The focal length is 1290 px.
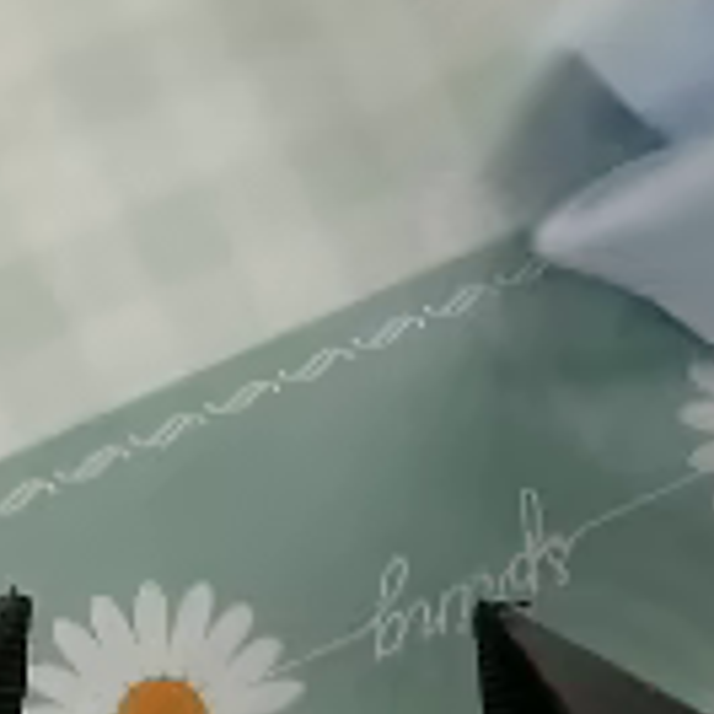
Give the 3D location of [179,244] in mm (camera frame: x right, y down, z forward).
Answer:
(-75, -48, 545)

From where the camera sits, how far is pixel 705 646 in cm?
54.7

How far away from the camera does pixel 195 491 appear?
1.739 feet

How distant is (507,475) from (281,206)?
0.148m

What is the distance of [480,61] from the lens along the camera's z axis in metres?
0.574

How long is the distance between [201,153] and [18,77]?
83 mm

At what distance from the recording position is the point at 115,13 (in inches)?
21.86

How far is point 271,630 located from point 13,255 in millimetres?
190

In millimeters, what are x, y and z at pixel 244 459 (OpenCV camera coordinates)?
(-47, 42, 534)

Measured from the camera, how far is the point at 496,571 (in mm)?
535

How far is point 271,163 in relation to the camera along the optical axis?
1.822 feet

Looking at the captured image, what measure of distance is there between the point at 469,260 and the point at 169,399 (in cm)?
14.1

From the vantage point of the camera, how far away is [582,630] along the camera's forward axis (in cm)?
53.8

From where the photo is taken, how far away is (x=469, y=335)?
55.4 centimetres

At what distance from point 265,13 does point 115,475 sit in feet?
0.685

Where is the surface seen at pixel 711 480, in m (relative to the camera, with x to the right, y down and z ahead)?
(0.150, 0.053, 0.556)

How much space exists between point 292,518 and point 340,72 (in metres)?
0.193

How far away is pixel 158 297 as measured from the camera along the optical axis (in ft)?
1.773
